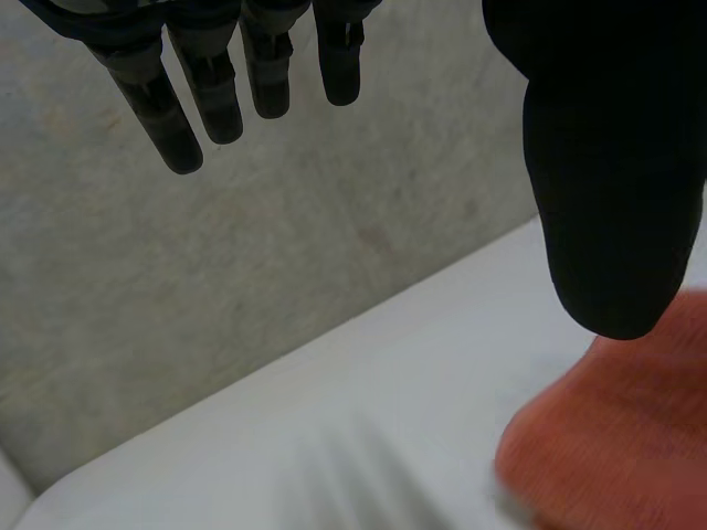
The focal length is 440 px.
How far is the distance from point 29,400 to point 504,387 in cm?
62.0

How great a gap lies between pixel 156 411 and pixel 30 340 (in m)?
0.19

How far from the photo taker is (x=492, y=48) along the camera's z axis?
73.5 centimetres

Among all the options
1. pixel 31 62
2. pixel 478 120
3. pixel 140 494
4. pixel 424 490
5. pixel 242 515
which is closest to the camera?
pixel 424 490

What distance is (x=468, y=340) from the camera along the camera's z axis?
443 millimetres

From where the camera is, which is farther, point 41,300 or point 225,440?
point 41,300

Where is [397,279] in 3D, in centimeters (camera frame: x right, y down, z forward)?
(7.1, 1.8, 72.3)

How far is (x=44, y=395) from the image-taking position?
1.941 feet

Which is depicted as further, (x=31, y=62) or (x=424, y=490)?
(x=31, y=62)

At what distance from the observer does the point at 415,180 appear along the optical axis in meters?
0.72

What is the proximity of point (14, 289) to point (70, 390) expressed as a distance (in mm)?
155

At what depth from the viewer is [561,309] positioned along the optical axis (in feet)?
1.37

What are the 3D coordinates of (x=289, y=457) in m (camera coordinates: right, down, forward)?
(-0.058, 0.169, 0.385)

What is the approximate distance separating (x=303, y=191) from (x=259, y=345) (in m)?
0.25

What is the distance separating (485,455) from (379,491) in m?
0.08

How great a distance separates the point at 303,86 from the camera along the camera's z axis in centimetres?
65.3

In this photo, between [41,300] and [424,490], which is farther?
[41,300]

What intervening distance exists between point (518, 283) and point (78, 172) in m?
0.59

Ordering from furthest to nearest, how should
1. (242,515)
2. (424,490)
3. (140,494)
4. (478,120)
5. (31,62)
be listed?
(478,120), (31,62), (140,494), (242,515), (424,490)

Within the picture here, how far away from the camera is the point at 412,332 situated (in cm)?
52.8

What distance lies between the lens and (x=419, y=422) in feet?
1.16

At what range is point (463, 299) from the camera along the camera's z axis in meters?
0.56

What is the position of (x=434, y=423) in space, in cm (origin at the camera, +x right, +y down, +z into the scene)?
(6.3, 12.3, 34.2)
